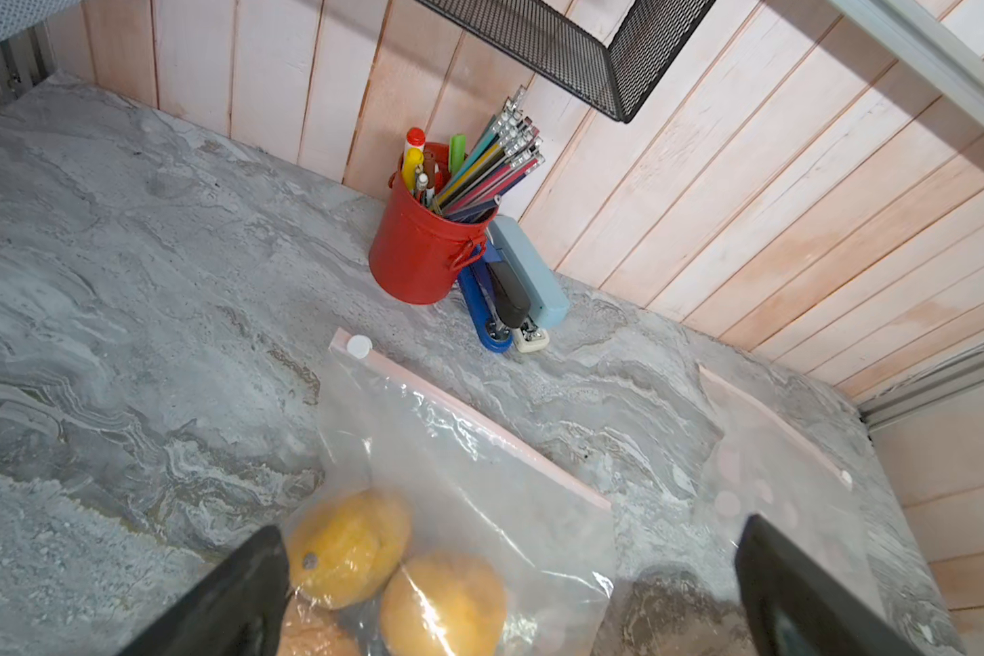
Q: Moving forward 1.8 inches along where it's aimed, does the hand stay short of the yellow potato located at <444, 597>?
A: Yes
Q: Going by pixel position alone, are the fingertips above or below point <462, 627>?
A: Above
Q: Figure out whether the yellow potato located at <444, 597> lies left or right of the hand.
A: left
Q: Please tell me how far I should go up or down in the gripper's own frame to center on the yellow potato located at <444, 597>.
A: Down: 6.8 inches
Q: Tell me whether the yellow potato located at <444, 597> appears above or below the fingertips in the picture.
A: Below
